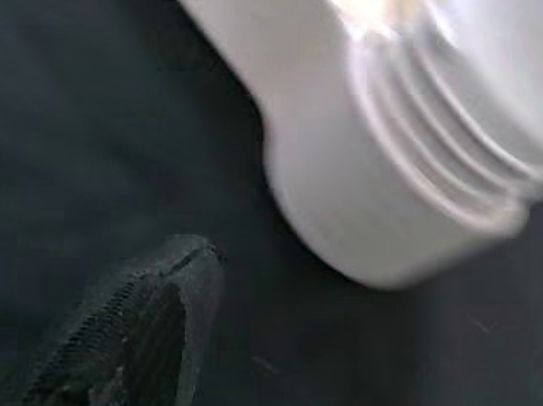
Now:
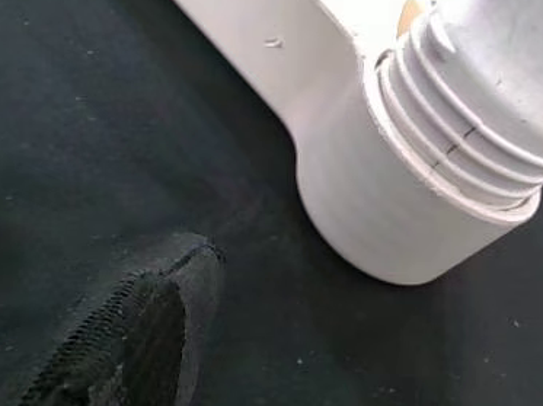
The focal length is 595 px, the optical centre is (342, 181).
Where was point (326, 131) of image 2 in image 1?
[306, 119]
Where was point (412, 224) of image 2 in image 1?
[391, 225]
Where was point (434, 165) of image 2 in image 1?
[420, 165]
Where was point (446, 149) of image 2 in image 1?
[435, 149]
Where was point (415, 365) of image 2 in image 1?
[381, 368]
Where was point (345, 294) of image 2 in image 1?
[314, 292]
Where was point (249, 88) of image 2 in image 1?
[222, 63]
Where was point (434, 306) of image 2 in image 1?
[402, 306]
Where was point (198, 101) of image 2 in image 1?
[167, 74]
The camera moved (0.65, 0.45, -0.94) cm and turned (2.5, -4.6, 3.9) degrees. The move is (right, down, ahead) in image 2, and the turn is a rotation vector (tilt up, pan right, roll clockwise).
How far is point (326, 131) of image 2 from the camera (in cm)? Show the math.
Match in image 1: (306, 119)
Lens distortion: small
Corrected for the turn = (306, 119) rotated by (-2.5, 4.6, -3.9) degrees = (351, 146)
Disparity in x = 351 − 326 = 25 px
Pixels from centre = 351 − 342 = 9 px
Depth = (focal length × move right − pixels from centre × move ahead) ÷ disparity = (595 × 0.65 − 9 × (-0.94)) ÷ 25 = (386.75 − (-8.46)) ÷ 25 = 395.21 ÷ 25 = 15.8 cm
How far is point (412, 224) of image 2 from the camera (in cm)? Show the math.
Match in image 1: (391, 225)
Lens distortion: small
Corrected for the turn = (391, 225) rotated by (-2.5, 4.6, -3.9) degrees = (444, 247)
Disparity in x = 444 − 412 = 32 px
Pixels from centre = 444 − 342 = 102 px
Depth = (focal length × move right − pixels from centre × move ahead) ÷ disparity = (595 × 0.65 − 102 × (-0.94)) ÷ 32 = (386.75 − (-95.88)) ÷ 32 = 482.63 ÷ 32 = 15.1 cm
